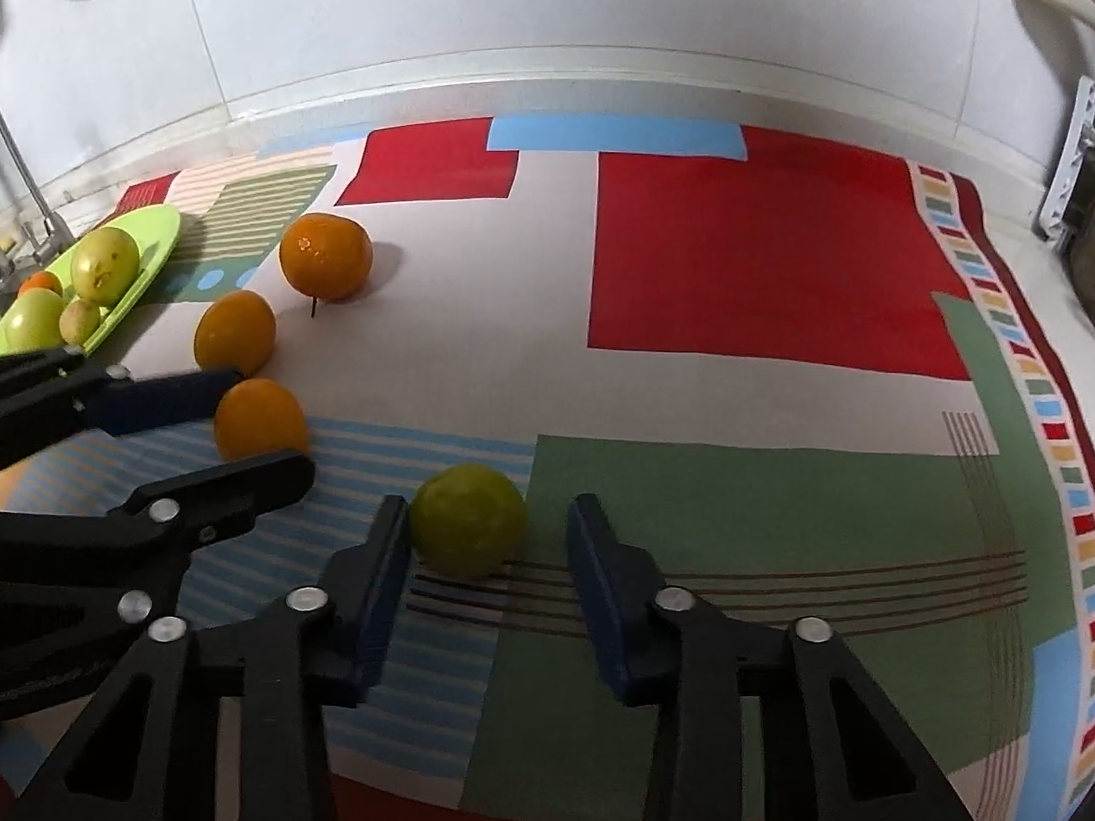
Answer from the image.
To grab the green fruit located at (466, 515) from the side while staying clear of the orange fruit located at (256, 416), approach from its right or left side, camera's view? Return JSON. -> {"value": "right"}
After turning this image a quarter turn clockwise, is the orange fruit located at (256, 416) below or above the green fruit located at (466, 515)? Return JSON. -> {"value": "above"}
